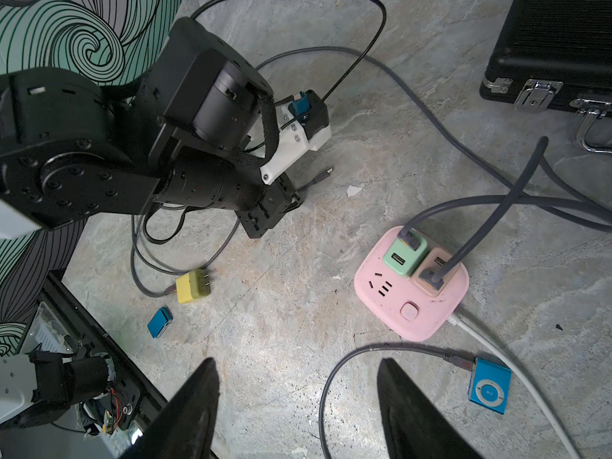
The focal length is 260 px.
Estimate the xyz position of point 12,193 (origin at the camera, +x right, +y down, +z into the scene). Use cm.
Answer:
(-16.3, -1.9, 13.4)

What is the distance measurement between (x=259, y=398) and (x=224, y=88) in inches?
13.77

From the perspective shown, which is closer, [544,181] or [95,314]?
[544,181]

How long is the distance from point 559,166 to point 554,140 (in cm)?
2.9

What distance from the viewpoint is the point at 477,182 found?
0.310 meters

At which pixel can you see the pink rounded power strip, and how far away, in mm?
[431, 318], 274 mm

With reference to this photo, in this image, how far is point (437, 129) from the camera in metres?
0.336

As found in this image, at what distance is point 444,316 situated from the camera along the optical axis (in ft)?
0.893

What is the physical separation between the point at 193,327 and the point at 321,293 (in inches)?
8.61

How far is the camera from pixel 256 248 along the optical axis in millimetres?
393

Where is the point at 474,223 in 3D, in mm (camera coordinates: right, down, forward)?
(190, -7, 304)

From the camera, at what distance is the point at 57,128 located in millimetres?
133

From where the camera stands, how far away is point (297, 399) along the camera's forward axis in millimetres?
331

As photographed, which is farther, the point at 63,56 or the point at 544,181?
the point at 63,56

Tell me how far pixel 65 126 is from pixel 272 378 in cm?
33.2

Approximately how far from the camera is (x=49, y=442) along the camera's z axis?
18.45 inches

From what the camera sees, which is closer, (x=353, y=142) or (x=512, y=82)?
(x=512, y=82)

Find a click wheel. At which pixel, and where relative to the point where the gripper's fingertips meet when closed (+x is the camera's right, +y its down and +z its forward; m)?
(489, 391), offset (0.183, 0.098, 0.167)

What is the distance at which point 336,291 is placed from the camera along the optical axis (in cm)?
34.1
